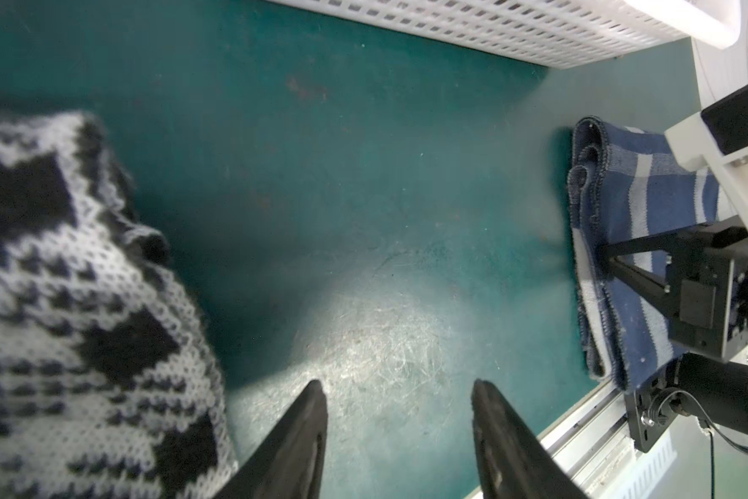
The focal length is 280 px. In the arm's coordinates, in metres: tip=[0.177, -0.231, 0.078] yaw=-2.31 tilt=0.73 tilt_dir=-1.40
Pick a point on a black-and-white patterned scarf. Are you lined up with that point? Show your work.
Black-and-white patterned scarf: pixel (87, 320)
Spot straight below the gripper: (343, 349)
Error right in the picture ~ -0.086 m
Error up in the picture ~ 0.029 m
Picture right, in the arm's axes = (cos(yaw), sin(yaw)) = (cos(-2.31), sin(-2.31)) = (-0.674, -0.739)
Picture up, in the arm's axes = (-sin(yaw), cos(yaw)) = (0.739, -0.674)
Move = error right * picture right + error up * picture up = -0.086 * (-0.674, -0.739) + 0.029 * (0.739, -0.674) = (0.079, 0.044) m
New position = tip + move = (0.177, -0.231) + (0.079, 0.044) = (0.256, -0.187) m
Distance to move = sqrt(0.079**2 + 0.044**2) = 0.090 m
Lined up (within 0.02 m)? 0.090 >= 0.02, so no
